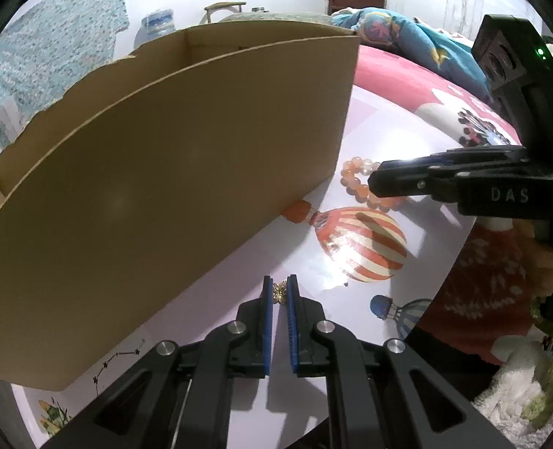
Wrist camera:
- viewer distance to the spot at pixel (388, 173): 5.1 inches.
- the spot at pixel (284, 279) depth from viewpoint: 5.2 inches.
- the spot at pixel (323, 159) depth: 5.9 inches.
- the spot at pixel (363, 290) camera depth: 5.0 inches.
